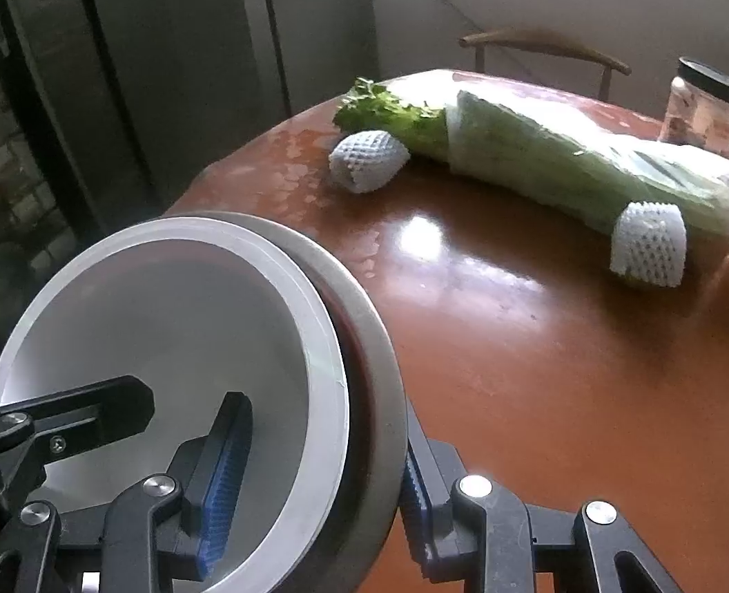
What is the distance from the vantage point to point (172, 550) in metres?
0.060

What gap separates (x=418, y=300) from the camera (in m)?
0.289

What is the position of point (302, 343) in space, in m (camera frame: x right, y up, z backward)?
(-0.013, -0.010, -0.089)

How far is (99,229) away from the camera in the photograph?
4.716 feet

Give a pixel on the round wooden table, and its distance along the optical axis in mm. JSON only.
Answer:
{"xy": [569, 374], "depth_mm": 242}

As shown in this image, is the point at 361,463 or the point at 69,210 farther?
the point at 69,210

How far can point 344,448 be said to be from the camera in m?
0.077

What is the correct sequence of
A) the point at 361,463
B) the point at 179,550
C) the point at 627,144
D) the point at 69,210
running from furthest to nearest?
the point at 69,210 → the point at 627,144 → the point at 361,463 → the point at 179,550

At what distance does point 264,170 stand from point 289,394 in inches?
13.61

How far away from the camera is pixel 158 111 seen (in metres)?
0.900

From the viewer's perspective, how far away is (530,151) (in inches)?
12.29

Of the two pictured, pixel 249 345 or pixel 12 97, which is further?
pixel 12 97

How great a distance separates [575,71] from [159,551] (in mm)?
1344

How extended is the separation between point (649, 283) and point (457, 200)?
179 mm

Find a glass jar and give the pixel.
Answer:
(703,108)

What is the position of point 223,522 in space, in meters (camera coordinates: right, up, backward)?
(-0.028, -0.047, -0.076)

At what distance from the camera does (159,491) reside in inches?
2.76

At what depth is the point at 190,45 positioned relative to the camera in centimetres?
72.7

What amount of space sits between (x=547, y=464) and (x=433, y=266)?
0.162 meters
